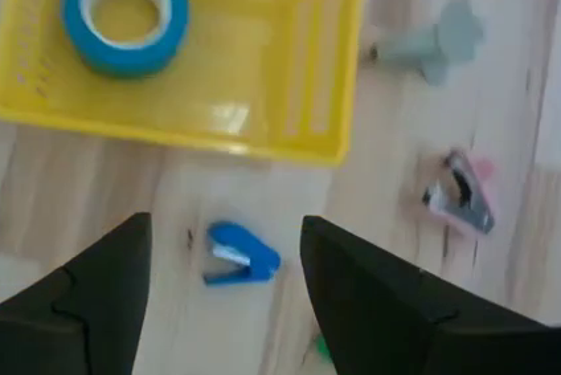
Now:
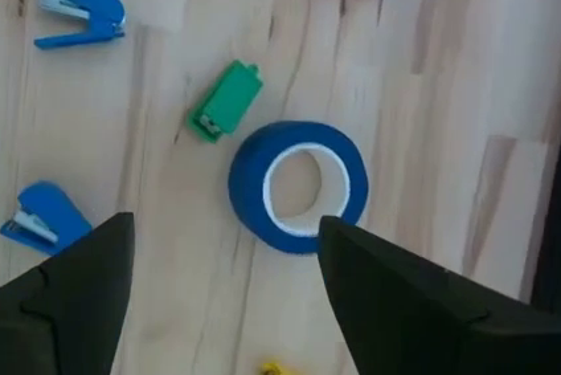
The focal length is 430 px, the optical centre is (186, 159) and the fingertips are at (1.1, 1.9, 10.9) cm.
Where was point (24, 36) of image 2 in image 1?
[190, 269]
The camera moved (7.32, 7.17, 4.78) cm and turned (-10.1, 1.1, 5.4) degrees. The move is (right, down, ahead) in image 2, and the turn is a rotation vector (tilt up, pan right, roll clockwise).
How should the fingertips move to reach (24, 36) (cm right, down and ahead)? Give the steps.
Match in image 1: (190, 269)
Lens distortion: small
Without the rotation = (190, 269) rotated by (10.1, -1.1, -5.4) degrees = (188, 191)
Shift in x = 188 - 24 = 164 px
Pixels from centre = 188 - 186 = 2 px
Depth = (focal length × move right - pixels from centre × move ahead) / shift = (430 × 7.32 - 2 × 4.78) / 164 = (3147.6 - 9.56) / 164 = 3138.04 / 164 = 19.1 cm
Right of the camera = (x - centre x) × depth / focal length = (24 - 186) × 19.1 / 430 = -7.2 cm
Down from the camera = (y - centre y) × depth / focal length = (36 - 159) × 19.1 / 430 = -5.5 cm
Offset = (right, down, depth) - fingertips = (-7.2, -5.5, 19.1) - (1.1, 1.9, 10.9) = (-8.3, -7.4, 8.2) cm
Is that point where the fingertips would close? no
